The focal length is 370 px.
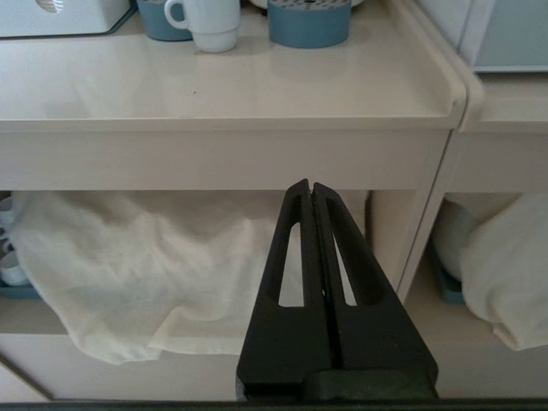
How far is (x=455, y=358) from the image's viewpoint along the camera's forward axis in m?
0.734

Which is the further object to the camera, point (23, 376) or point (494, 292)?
point (23, 376)

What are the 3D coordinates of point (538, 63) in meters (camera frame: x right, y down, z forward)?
(0.291, -0.156, 0.401)

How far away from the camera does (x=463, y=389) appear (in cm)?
84.1

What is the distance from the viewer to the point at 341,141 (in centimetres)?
39.2

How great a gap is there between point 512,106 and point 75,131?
0.462 m

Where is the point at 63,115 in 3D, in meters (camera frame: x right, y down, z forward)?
(-0.224, -0.096, 0.396)

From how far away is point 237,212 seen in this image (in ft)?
2.166

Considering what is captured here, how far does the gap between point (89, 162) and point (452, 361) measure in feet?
2.490

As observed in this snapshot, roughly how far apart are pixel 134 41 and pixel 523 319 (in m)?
0.827

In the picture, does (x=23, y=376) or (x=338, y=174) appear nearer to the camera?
(x=338, y=174)

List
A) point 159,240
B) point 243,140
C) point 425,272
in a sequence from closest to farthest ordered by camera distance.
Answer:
point 243,140 → point 159,240 → point 425,272

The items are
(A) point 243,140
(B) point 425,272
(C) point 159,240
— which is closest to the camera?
(A) point 243,140

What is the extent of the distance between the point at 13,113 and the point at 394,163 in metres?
0.418

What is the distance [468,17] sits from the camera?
40.3cm

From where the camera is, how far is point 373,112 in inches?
14.84

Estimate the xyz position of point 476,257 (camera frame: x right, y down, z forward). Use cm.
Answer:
(36.3, 9.2, 65.0)

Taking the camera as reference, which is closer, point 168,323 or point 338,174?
point 338,174

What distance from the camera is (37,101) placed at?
419 millimetres

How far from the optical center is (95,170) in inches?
17.15

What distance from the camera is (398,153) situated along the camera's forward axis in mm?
402

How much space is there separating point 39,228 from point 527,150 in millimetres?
804

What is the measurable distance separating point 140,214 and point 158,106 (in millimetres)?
327
